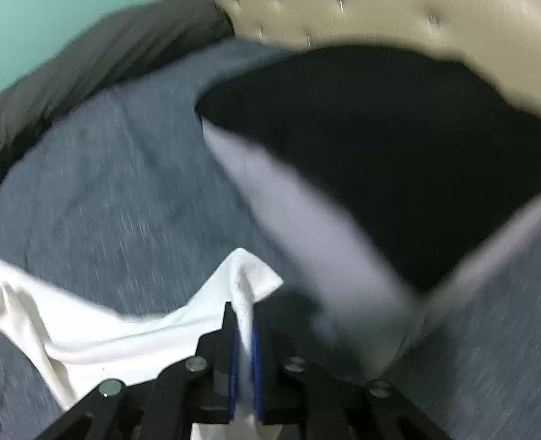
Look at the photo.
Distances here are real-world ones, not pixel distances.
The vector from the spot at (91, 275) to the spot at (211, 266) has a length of 13 cm.
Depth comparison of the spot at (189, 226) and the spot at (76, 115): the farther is the spot at (76, 115).
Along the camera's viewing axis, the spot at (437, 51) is 32 cm out.
